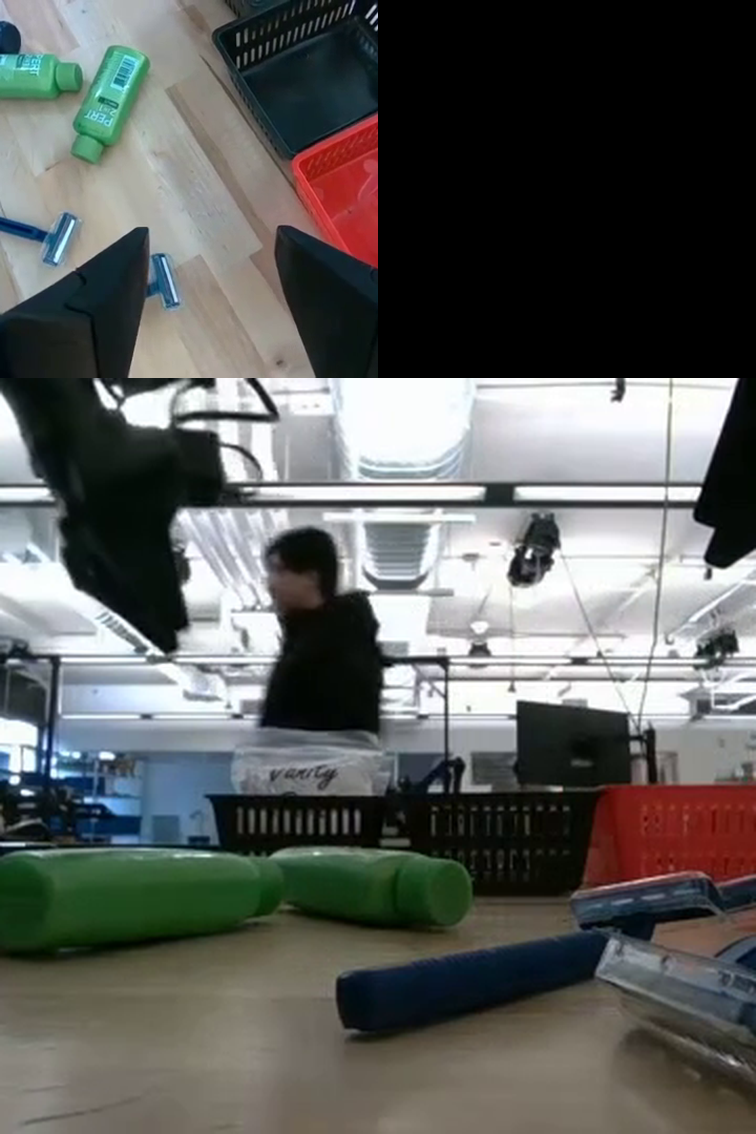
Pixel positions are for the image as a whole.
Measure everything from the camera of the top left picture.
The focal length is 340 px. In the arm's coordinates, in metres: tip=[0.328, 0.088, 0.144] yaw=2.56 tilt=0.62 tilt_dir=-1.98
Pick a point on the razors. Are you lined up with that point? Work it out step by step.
Razors: at (10, 226)
Where the gripper would land, going straight down: (226, 263)
Offset right in the image ~ -0.165 m
Offset up in the image ~ 0.028 m
Image right, in the arm's axes = (cos(yaw), sin(yaw)) = (cos(2.56), sin(2.56)) = (-0.836, 0.549)
Image up, in the arm's axes = (-sin(yaw), cos(yaw)) = (-0.549, -0.836)
Move = offset right * image right + offset up * image up = -0.165 * (-0.836, 0.549) + 0.028 * (-0.549, -0.836) = (0.123, -0.114) m
Target = tip + move = (0.328, 0.088) + (0.123, -0.114) = (0.451, -0.026) m
Length of the move = sqrt(0.123**2 + (-0.114)**2) = 0.168 m
Lined up (within 0.02 m)? 0.168 >= 0.02, so no
